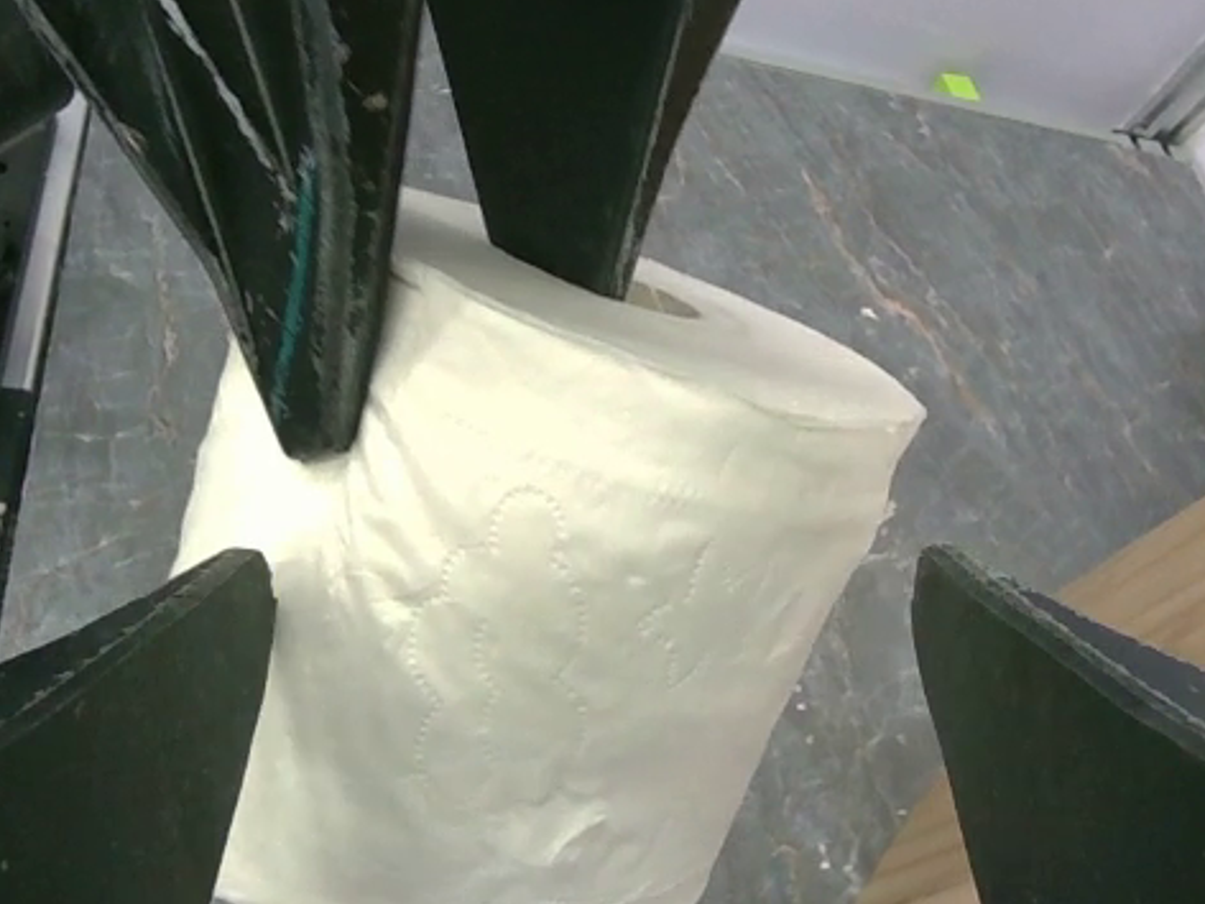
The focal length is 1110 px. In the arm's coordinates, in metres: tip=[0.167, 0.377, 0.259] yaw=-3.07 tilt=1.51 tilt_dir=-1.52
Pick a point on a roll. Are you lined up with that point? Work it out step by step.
Roll: pixel (565, 555)
Going straight down, the gripper lands at: (594, 569)
Offset right in the picture ~ -0.006 m
Offset up in the picture ~ -0.004 m
Picture right, in the arm's axes = (cos(yaw), sin(yaw)) = (cos(-3.07), sin(-3.07)) = (-0.997, -0.072)
Picture up, in the arm's axes = (-sin(yaw), cos(yaw)) = (0.072, -0.997)
Move = offset right * picture right + offset up * picture up = -0.006 * (-0.997, -0.072) + (-0.004) * (0.072, -0.997) = (0.006, 0.004) m
New position = tip + move = (0.167, 0.377) + (0.006, 0.004) = (0.173, 0.381) m
Length of the move = sqrt(0.006**2 + 0.004**2) = 0.007 m
Lined up (within 0.02 m)? 0.007 < 0.02, so yes
